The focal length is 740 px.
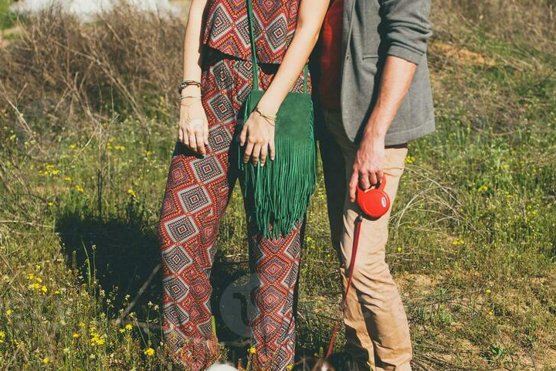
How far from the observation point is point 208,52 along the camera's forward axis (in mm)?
2941

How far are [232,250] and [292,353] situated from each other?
56.6 inches

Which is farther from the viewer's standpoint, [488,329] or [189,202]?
[488,329]

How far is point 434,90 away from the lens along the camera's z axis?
25.2ft

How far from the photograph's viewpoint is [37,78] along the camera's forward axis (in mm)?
7755

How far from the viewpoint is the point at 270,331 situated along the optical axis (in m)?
3.06

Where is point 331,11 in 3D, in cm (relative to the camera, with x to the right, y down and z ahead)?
(20, -65, 275)

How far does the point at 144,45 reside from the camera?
779 cm

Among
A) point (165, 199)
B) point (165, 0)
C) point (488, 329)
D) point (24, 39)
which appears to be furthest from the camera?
point (165, 0)

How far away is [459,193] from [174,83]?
11.2 ft

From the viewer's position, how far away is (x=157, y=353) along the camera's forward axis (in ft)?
10.7

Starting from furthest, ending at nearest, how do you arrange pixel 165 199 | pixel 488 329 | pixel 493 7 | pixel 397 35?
1. pixel 493 7
2. pixel 488 329
3. pixel 165 199
4. pixel 397 35

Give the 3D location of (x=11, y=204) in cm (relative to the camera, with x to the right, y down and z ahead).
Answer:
(-171, 12, 485)

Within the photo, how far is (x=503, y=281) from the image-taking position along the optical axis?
4.22m

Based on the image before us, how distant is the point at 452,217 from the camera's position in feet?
16.0

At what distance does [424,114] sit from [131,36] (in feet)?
19.1

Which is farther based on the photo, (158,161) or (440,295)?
(158,161)

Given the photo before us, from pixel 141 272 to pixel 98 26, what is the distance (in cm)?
494

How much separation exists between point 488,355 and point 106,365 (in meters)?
1.77

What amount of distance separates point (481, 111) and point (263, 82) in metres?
4.26

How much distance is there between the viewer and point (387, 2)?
2.54 metres

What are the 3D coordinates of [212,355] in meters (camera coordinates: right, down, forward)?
(-0.27, 0.70, 3.14)
